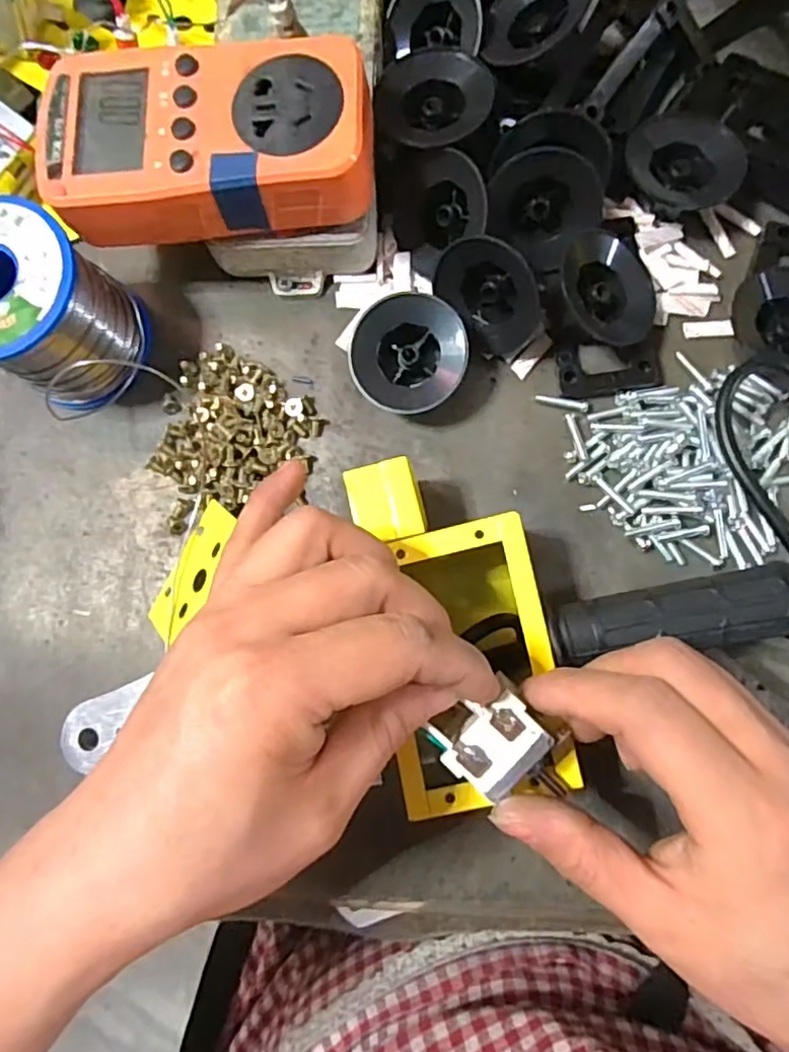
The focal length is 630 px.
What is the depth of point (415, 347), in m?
0.26
